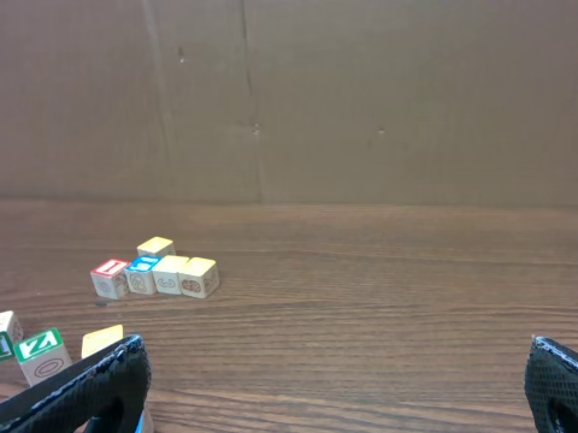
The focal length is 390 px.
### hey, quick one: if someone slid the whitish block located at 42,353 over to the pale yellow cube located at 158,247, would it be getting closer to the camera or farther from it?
farther

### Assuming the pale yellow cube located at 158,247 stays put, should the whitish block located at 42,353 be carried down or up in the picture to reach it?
up

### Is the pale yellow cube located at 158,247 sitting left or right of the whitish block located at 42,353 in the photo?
right

